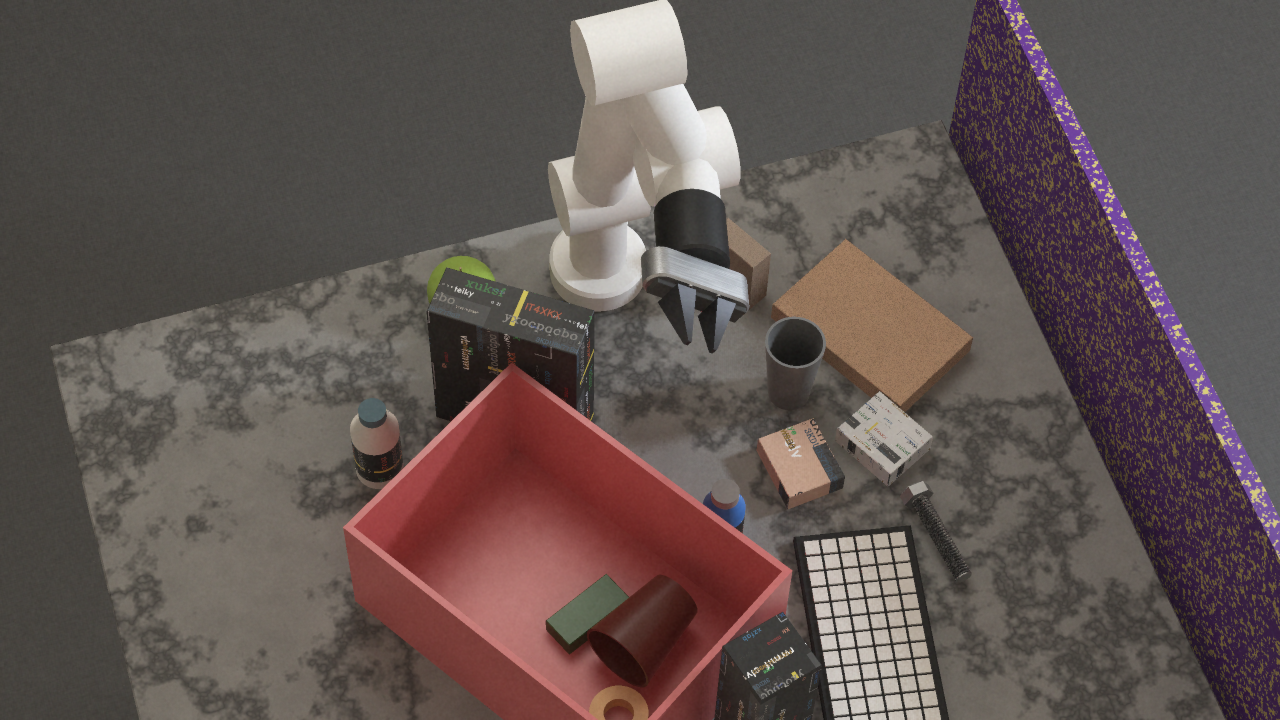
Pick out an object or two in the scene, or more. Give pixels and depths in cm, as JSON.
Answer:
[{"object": "cup", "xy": [643, 630], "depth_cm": 269.2}, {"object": "box", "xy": [504, 336], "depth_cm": 271.6}]

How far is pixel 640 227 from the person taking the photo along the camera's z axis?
10.023ft

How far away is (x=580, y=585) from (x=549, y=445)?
0.155 meters

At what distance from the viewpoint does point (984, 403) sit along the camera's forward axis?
2.939 meters

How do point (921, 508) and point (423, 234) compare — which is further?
point (423, 234)

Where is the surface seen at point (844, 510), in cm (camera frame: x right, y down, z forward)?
(22.6, 16.6, 286.3)

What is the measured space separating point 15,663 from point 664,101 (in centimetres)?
147.0

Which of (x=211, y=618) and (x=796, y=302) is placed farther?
(x=796, y=302)

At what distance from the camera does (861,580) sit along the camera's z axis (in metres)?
2.803

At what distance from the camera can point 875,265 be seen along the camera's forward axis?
299.7 centimetres

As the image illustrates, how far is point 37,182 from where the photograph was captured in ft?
12.969

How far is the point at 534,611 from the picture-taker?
2.788m

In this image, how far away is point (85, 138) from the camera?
3.998 meters

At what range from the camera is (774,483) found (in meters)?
2.875

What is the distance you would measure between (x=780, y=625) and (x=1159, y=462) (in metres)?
0.502

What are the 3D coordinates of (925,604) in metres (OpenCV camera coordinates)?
(0.307, 0.263, 2.790)

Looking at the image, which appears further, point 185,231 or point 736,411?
point 185,231

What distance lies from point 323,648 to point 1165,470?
3.022ft
